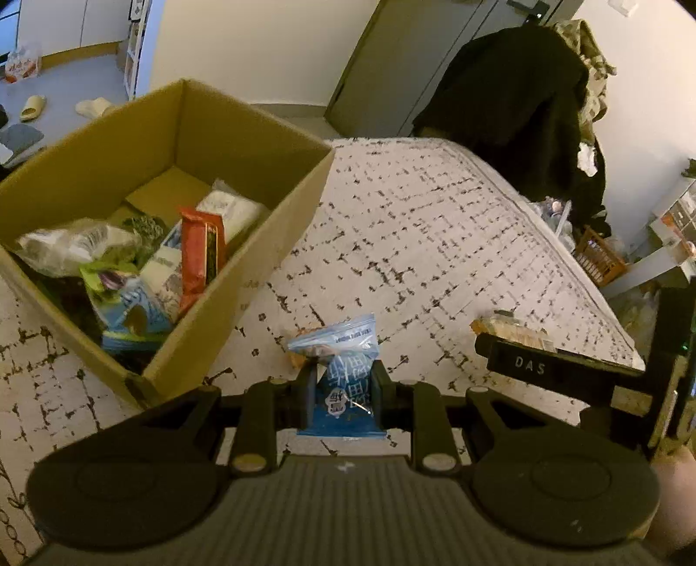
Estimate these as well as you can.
What's the distance from my viewpoint to the surface at column 138, row 319?
Answer: Roughly 122 mm.
camera to the surface at column 290, row 90 distance pls
Answer: Roughly 1263 mm.
Which sits closer to the camera, the surface at column 249, row 307 or the surface at column 378, row 91, in this frame?
Answer: The surface at column 249, row 307.
Which is at less depth: the surface at column 583, row 74 or the surface at column 316, row 197?
Answer: The surface at column 316, row 197.
Depth to the surface at column 104, row 203, please.
Answer: Roughly 201 mm.
